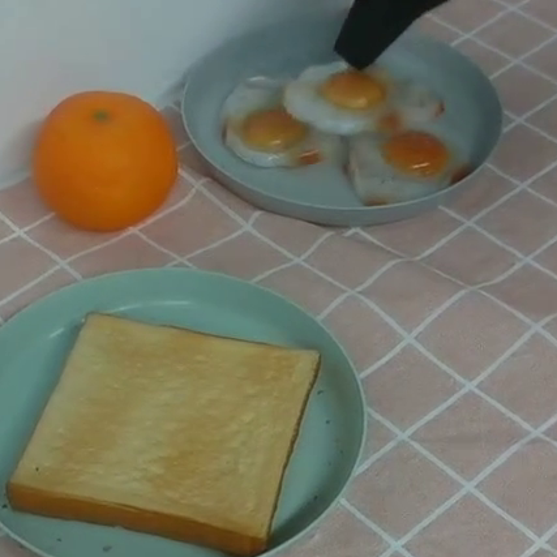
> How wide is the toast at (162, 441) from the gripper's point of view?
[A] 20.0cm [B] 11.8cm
B
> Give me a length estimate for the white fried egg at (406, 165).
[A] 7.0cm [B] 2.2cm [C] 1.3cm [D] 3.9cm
A
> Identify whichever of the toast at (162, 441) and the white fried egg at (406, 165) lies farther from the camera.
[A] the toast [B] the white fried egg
B
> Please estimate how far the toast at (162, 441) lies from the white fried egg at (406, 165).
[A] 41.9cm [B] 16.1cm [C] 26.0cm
C
